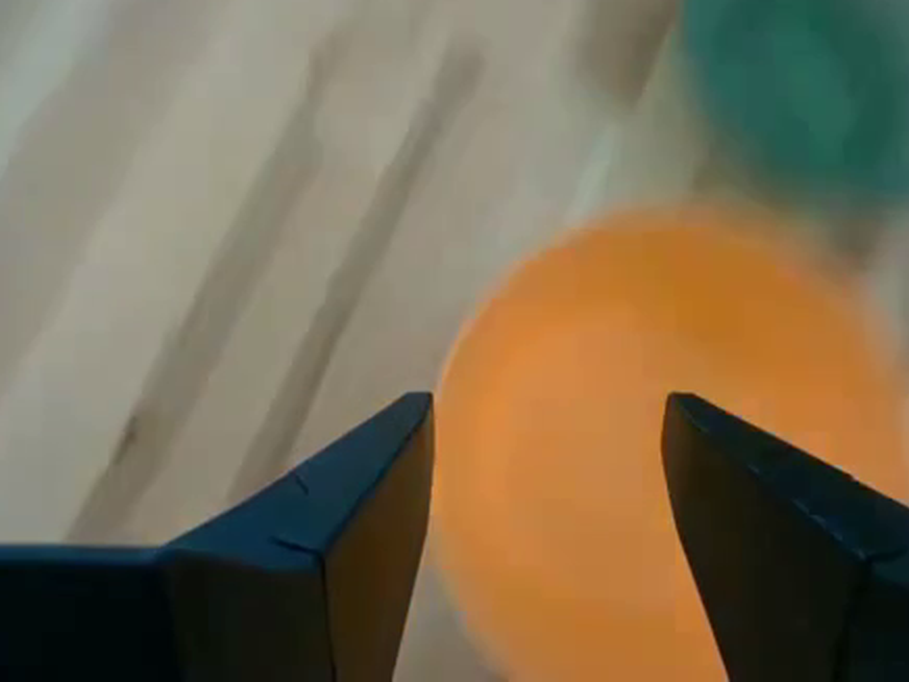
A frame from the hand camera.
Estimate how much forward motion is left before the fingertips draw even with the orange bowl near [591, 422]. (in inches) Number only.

5.6

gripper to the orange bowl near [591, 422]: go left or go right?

right

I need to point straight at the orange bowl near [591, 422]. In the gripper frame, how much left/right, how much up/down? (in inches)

1.3 to the right; 3.1 down

